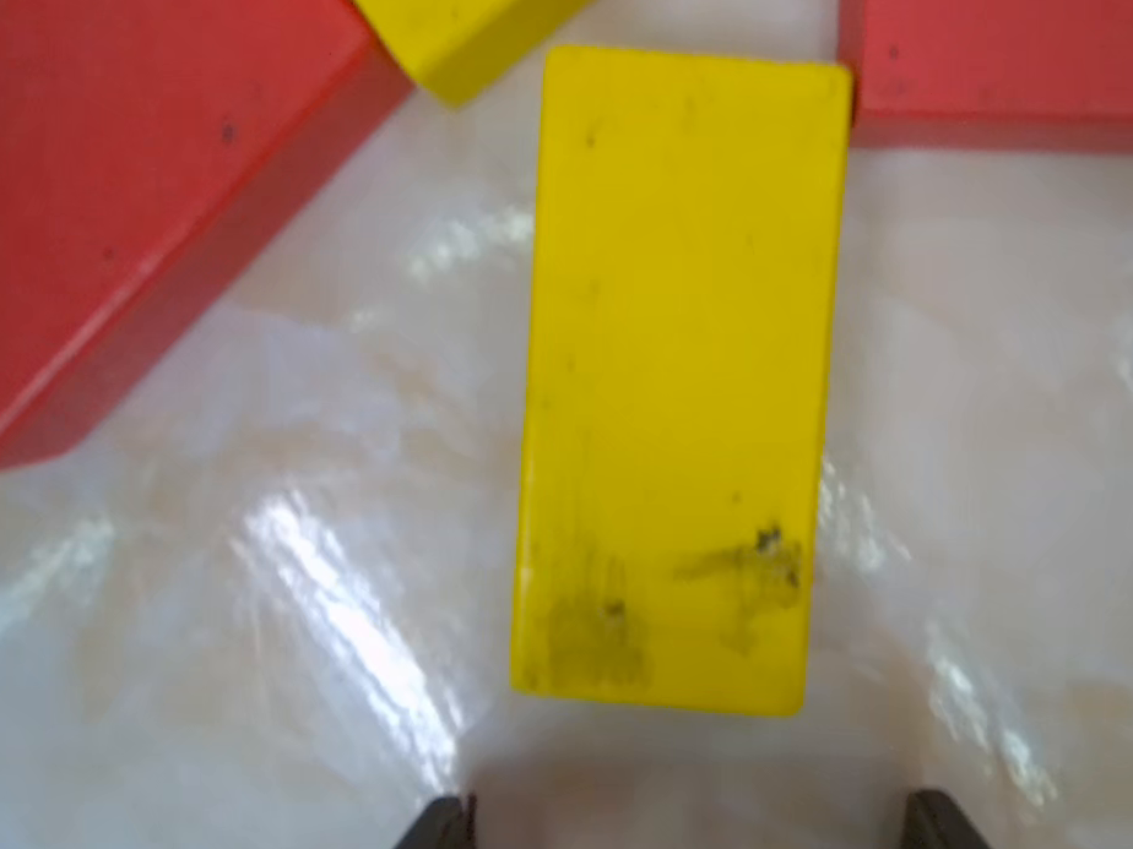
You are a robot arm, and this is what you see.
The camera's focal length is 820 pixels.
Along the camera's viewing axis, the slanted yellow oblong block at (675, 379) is 83 mm out.
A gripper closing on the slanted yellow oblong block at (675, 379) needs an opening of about 30 mm.
